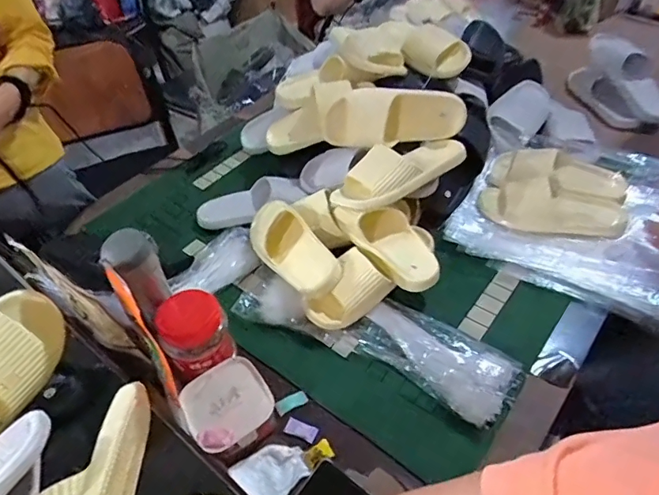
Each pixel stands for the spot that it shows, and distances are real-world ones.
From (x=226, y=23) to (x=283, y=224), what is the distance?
7.421ft

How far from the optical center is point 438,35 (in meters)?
0.900

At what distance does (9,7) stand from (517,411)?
1.040 m

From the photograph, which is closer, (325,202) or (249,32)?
(325,202)

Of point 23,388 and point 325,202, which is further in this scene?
point 325,202

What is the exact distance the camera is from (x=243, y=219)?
0.943 m

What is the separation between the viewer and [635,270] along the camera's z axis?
781mm

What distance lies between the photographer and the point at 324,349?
0.750 meters

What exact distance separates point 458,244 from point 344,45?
1.471 ft

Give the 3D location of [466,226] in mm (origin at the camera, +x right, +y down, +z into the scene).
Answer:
(256, -39, 889)

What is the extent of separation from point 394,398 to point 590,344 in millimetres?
333

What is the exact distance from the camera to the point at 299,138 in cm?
96.0

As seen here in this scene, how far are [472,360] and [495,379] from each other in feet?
0.128

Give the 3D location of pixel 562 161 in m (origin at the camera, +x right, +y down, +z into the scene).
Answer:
(0.460, -0.169, 0.940)

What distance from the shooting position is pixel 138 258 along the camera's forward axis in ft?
2.099

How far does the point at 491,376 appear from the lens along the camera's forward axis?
666 millimetres

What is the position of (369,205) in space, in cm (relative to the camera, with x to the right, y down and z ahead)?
(6.7, -7.1, 80.3)

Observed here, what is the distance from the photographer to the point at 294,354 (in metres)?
0.749

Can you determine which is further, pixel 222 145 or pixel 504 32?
pixel 504 32

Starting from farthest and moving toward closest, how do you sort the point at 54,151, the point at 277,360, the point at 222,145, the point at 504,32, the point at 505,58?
the point at 504,32
the point at 222,145
the point at 505,58
the point at 54,151
the point at 277,360

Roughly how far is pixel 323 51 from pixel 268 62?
0.584 meters

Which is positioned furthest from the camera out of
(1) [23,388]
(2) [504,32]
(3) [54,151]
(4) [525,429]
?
(2) [504,32]

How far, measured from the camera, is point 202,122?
161.2cm
